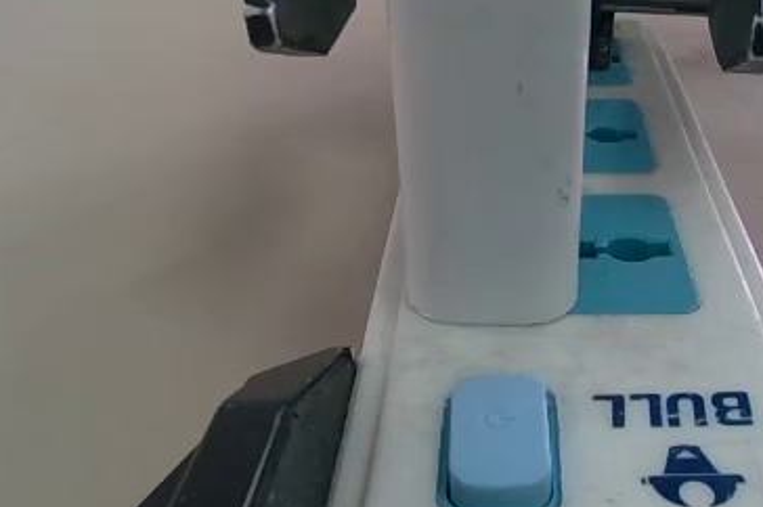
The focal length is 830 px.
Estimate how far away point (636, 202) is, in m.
0.140
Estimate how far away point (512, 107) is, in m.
0.094
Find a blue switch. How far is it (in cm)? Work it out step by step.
Position in the image: (502, 434)
Edge pixels: (443, 447), (556, 447)
Apparent span = 556 − 443 = 113 px
True span ≈ 1.2 cm
Depth = focal length × true span / apparent span = 830 × 1.2 / 113 = 8.8 cm
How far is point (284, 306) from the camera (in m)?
0.162
